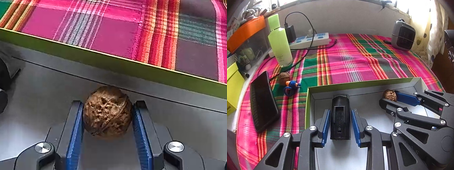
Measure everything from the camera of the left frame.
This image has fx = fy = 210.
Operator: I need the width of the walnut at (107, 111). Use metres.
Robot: 0.027 m.
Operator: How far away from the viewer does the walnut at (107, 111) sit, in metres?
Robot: 0.107 m.
